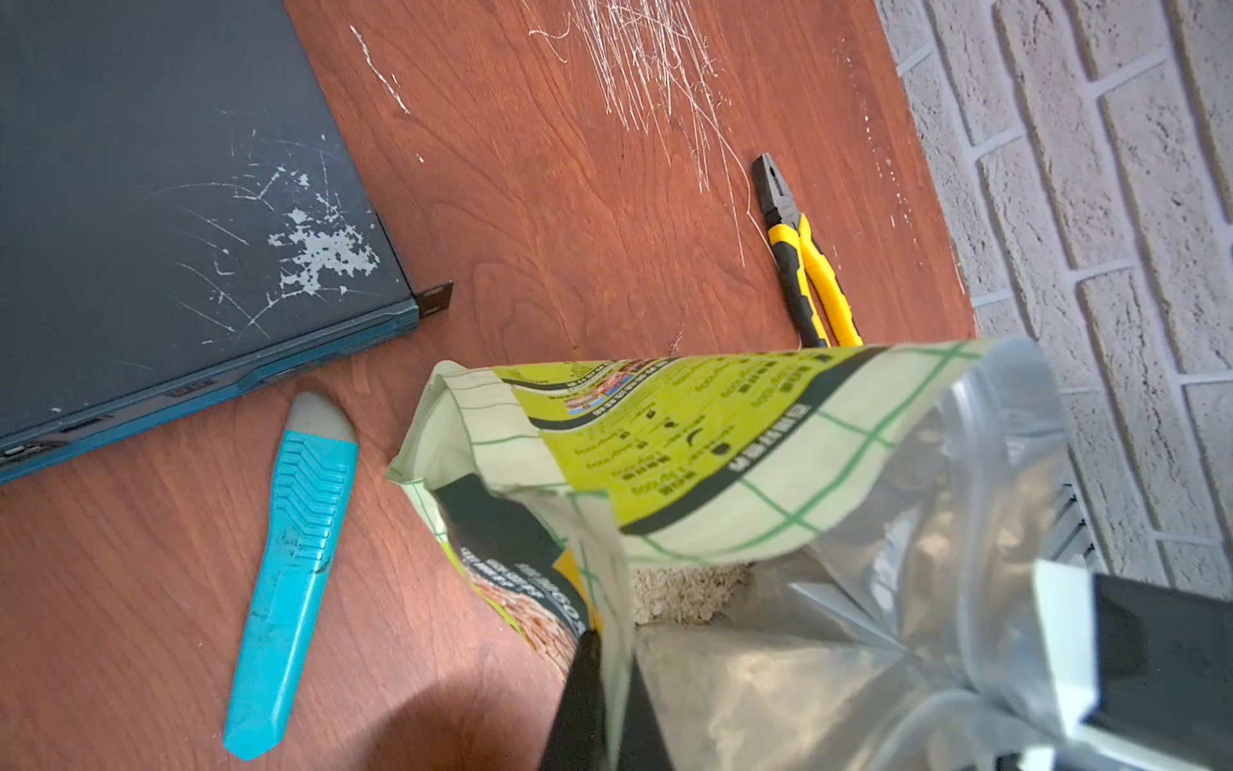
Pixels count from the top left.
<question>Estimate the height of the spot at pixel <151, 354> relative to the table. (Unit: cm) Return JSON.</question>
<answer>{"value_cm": 4.3}</answer>
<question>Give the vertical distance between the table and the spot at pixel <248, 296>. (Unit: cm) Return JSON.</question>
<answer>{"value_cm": 4.3}</answer>
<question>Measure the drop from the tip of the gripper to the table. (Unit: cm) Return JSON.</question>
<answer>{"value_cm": 17.6}</answer>
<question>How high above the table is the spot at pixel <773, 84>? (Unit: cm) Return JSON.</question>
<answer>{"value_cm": 0.0}</answer>
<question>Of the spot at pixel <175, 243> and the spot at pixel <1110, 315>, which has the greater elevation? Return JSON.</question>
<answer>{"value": "spot at pixel <1110, 315>"}</answer>
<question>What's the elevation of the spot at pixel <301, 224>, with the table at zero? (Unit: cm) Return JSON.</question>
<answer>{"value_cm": 4.4}</answer>
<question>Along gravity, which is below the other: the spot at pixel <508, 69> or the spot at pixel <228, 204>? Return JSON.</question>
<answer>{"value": "spot at pixel <508, 69>"}</answer>
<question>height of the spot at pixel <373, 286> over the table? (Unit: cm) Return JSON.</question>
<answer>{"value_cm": 4.5}</answer>
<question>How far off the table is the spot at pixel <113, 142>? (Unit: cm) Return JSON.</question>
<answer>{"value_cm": 4.2}</answer>
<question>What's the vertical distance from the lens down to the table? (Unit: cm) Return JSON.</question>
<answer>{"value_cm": 26.8}</answer>
